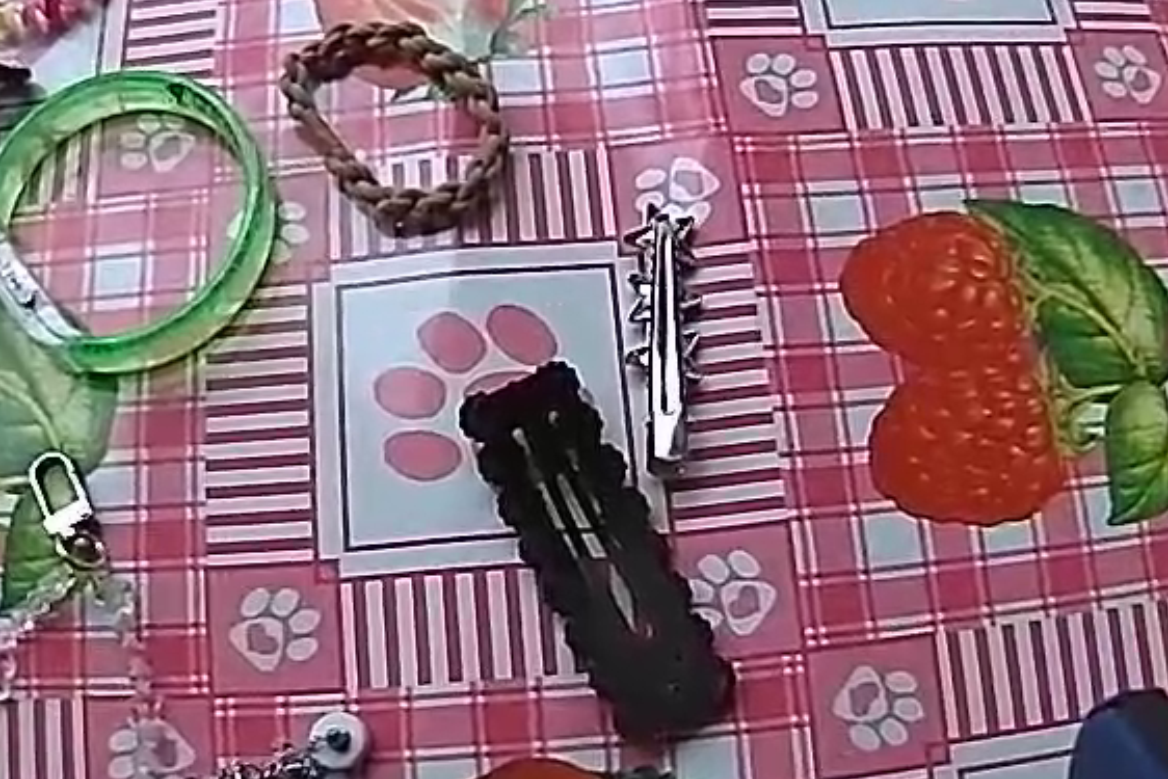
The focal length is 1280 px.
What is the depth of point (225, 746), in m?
0.260
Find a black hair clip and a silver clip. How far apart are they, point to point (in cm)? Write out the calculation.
Black hair clip: at (576, 514), depth ≈ 27.0 cm
Silver clip: at (67, 522), depth ≈ 27.3 cm
Gap across the image ≈ 11.4 cm
Depth gap = 27.3 − 27.0 = 0.3 cm
Distance = √(gap across the image² + depth gap²) = √(11.4² + 0.3²) = 11.4 cm
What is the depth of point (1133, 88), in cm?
30.9
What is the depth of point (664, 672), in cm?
25.8
